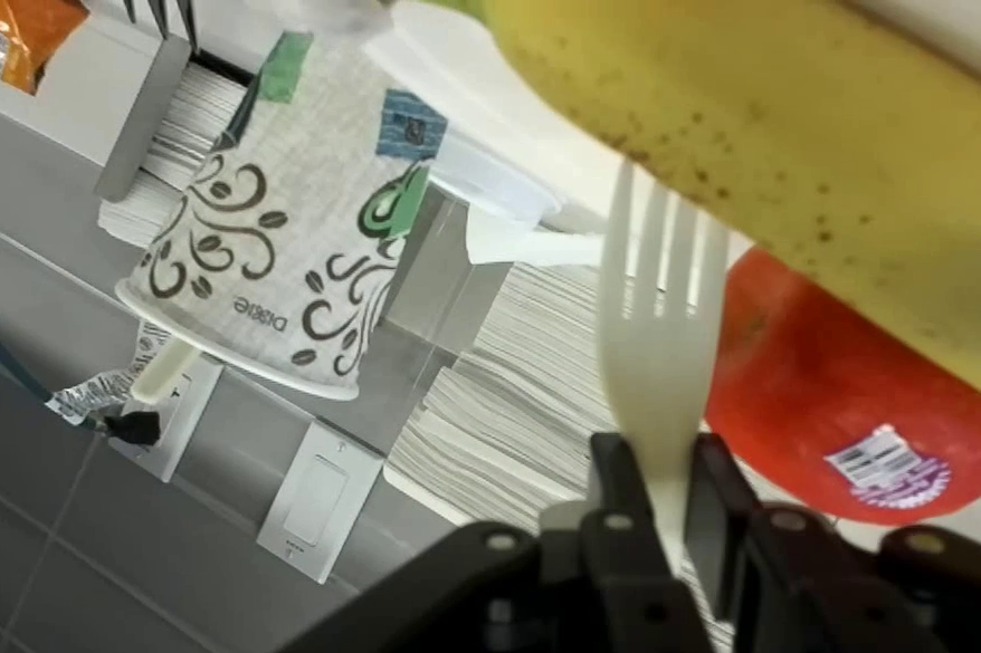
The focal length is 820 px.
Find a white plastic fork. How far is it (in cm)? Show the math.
Position in the image: (653, 338)
Opposite edges: (599, 361), (711, 373)
Size in the image = sqrt((711 - 599)^2 + (373 - 361)^2) = 113 px
True size ≈ 2.3 cm
Depth = focal length * true size / size in the image = 820 * 2.3 / 113 = 16.7 cm
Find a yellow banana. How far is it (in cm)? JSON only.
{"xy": [787, 109], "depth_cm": 12.9}
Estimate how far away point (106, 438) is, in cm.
72.7
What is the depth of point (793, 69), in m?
0.13
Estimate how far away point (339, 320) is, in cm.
27.4
